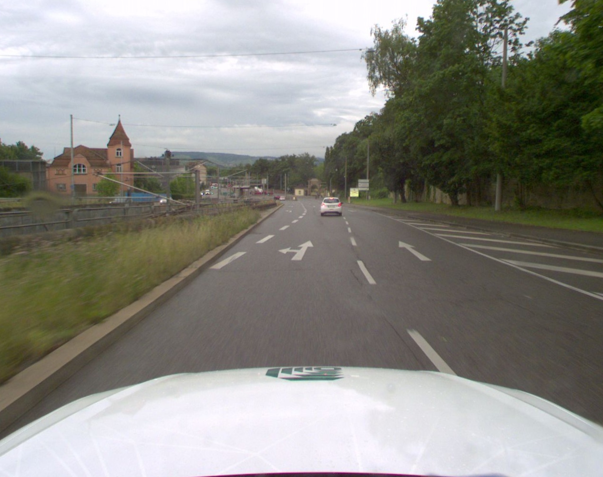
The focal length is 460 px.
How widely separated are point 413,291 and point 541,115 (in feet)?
54.1

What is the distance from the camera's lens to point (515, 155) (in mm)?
21896

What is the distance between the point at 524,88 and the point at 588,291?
16955 millimetres

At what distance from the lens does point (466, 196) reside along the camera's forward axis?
41056 millimetres

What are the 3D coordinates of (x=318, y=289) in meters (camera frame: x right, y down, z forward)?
(0.29, 0.83, 7.92)

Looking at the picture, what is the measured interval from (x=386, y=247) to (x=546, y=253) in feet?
14.2

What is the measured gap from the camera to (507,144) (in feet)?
72.2

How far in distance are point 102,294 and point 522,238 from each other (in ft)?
46.6

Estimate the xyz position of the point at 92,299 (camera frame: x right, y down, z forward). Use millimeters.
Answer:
(-2640, 740, 5928)

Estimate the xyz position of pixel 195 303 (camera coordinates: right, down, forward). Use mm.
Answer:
(-1560, 924, 6902)

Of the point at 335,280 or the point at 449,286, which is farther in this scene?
the point at 335,280

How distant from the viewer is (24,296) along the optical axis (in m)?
5.23

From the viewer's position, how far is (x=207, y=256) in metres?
11.4

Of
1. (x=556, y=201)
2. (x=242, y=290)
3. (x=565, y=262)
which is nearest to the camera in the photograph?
(x=242, y=290)

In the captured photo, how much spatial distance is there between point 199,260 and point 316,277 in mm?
3132

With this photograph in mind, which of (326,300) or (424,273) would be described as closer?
(326,300)

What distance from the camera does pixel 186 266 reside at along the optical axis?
9.60 metres

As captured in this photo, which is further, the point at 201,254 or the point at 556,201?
the point at 556,201

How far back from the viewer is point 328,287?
799 cm

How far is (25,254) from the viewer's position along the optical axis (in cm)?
678

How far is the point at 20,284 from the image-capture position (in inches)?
231

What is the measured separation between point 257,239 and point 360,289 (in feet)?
33.8

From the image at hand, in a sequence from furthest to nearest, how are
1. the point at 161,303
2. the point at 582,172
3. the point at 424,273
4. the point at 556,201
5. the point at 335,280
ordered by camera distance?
the point at 556,201, the point at 582,172, the point at 424,273, the point at 335,280, the point at 161,303
